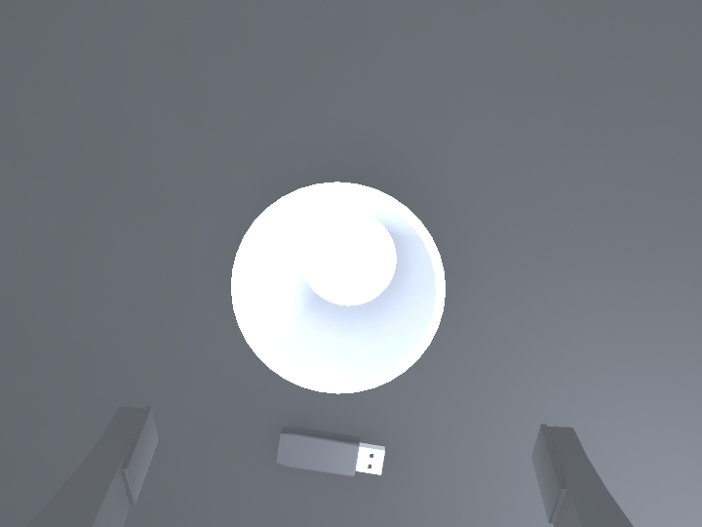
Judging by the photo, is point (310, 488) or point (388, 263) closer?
point (388, 263)

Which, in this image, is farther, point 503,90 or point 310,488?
point 310,488

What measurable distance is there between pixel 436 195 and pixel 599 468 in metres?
0.146

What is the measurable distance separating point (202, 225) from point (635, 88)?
0.194 meters

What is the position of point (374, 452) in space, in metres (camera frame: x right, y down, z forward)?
(0.011, 0.085, 0.278)

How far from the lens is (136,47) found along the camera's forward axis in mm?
264

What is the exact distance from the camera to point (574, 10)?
254 millimetres

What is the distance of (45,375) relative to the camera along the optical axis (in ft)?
0.942

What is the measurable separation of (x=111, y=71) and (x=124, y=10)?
0.026m

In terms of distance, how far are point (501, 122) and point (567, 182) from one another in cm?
3.9

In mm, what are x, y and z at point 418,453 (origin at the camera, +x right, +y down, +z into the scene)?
(31, 87, 285)

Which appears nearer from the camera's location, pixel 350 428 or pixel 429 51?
pixel 429 51

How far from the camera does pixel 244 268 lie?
0.198 metres

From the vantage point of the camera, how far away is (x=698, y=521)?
0.930ft

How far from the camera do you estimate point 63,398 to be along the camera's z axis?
0.946 feet

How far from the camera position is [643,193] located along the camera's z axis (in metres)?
0.264

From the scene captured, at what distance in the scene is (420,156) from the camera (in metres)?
0.265
